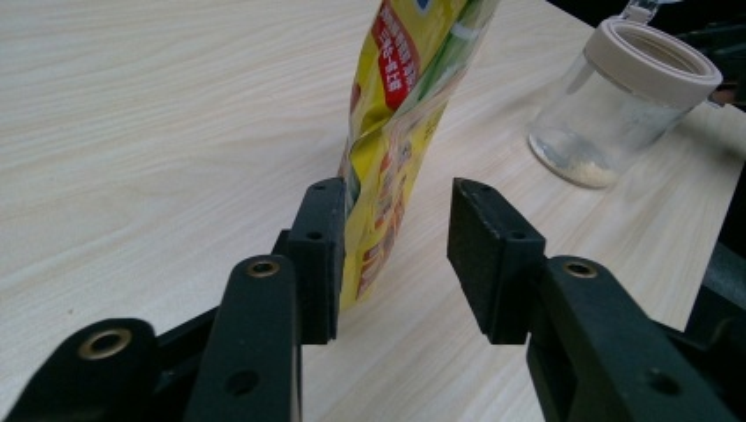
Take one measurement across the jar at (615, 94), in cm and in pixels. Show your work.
True span ≈ 7.7 cm
Edges: (579, 54), (655, 139)
Span in the image = sqrt((655 - 579)^2 + (139 - 54)^2) = 114 px
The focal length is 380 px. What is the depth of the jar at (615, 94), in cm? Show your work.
Depth = focal length * true span / span in the image = 380 * 7.7 / 114 = 25.7 cm
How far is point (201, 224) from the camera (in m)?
0.189
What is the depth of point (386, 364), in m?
0.168
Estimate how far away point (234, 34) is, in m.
0.305
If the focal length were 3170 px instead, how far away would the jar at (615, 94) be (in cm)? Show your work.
Depth = focal length * true span / span in the image = 3170 * 7.7 / 114 = 214.1 cm
